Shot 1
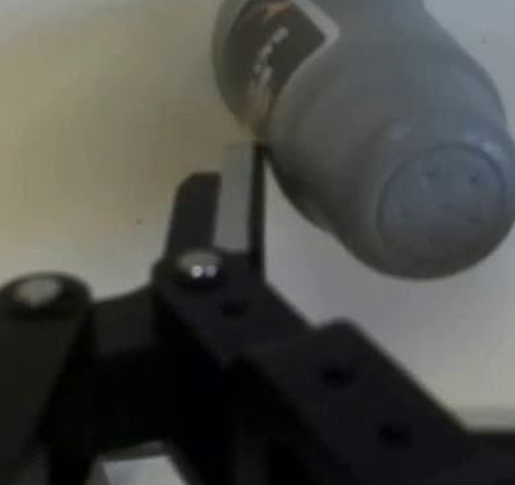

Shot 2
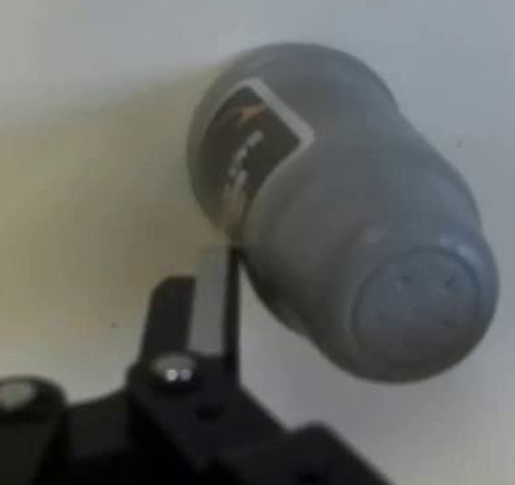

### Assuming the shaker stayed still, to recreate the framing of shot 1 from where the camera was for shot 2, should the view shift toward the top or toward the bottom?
toward the bottom

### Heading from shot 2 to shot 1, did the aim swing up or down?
down

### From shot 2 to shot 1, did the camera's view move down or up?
down

